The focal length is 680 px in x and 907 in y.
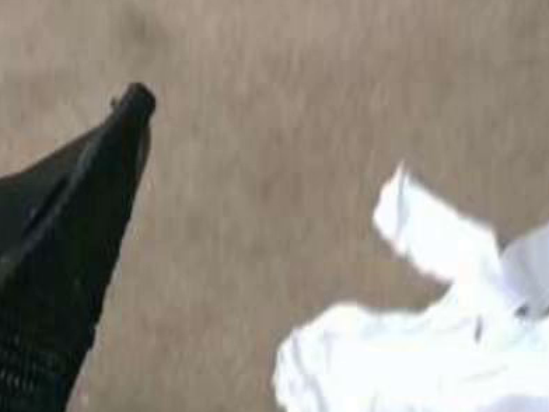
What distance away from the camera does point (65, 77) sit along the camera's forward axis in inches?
20.71

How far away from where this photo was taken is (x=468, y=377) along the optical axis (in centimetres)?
33.7

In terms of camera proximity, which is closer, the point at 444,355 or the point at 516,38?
the point at 444,355

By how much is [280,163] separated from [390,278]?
9.9 cm

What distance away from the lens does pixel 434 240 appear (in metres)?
0.39

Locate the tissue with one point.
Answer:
(462, 377)

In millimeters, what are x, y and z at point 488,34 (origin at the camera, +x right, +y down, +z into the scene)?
(155, -93, 473)

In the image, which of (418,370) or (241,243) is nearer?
(418,370)

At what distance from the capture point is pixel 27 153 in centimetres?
50.2

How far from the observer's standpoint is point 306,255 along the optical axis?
0.41m

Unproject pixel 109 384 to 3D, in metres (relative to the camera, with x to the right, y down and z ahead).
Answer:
(-0.087, 0.072, 0.398)

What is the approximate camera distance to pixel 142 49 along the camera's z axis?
52.8cm

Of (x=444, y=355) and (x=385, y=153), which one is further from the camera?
(x=385, y=153)

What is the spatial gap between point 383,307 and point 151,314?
0.436ft

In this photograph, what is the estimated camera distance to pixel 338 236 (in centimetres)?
41.5

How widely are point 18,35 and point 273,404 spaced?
32.2 cm

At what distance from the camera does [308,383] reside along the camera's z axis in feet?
1.17

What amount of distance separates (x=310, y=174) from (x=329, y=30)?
0.10 m
